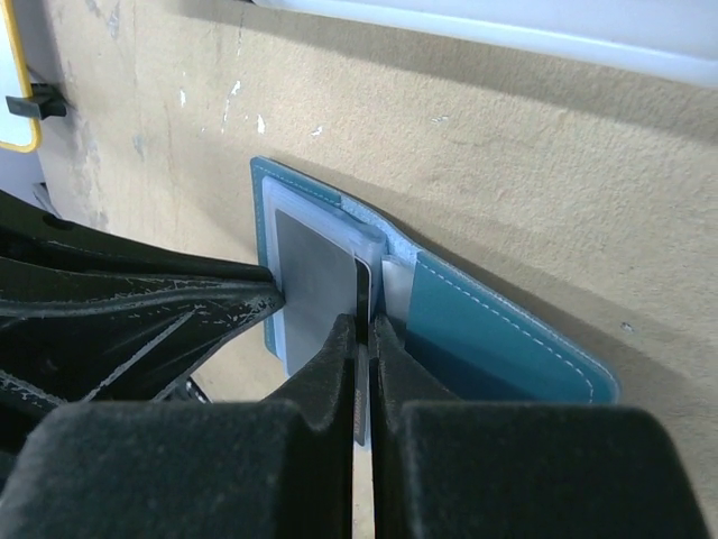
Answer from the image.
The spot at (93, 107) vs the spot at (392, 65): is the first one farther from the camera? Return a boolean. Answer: true
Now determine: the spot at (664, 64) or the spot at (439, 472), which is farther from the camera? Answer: the spot at (664, 64)
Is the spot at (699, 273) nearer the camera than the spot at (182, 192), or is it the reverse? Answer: the spot at (699, 273)
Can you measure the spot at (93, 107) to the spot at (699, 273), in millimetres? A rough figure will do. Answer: 388 mm
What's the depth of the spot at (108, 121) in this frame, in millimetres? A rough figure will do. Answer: 318 mm
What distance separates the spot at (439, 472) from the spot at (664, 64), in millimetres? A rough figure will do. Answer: 92 mm
